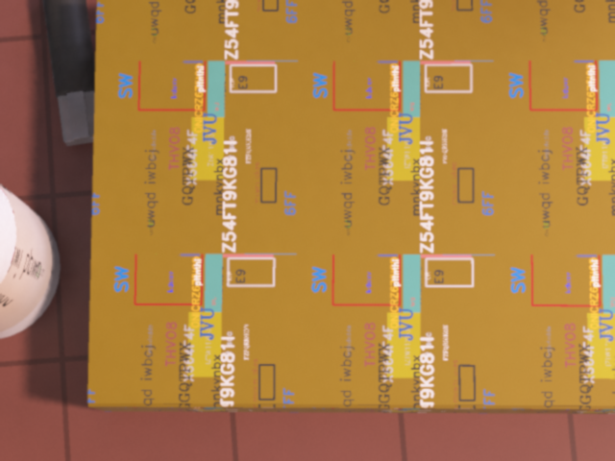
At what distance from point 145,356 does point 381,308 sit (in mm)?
70

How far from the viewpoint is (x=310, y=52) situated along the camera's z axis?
1.768 feet

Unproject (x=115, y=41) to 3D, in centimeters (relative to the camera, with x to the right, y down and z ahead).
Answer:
(-5.7, -5.7, 54.1)

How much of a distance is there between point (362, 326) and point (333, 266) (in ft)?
0.064

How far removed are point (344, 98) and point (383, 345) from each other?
7.4 centimetres

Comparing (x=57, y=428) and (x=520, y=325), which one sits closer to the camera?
(x=520, y=325)

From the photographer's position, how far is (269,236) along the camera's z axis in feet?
1.744

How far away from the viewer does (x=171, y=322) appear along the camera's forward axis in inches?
20.83

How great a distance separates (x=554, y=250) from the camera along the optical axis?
52.8 centimetres

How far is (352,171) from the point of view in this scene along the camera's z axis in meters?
0.533

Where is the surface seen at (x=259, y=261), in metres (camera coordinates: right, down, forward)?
(-0.014, 0.009, 0.531)

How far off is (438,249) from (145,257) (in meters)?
0.086

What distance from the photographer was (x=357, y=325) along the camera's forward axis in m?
0.527

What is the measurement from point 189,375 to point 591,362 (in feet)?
0.383

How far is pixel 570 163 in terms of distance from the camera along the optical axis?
532 millimetres

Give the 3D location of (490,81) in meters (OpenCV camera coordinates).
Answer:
(0.054, -0.044, 0.536)

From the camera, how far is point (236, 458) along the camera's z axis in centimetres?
55.8

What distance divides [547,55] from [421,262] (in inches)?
2.86

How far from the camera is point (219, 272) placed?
531 millimetres
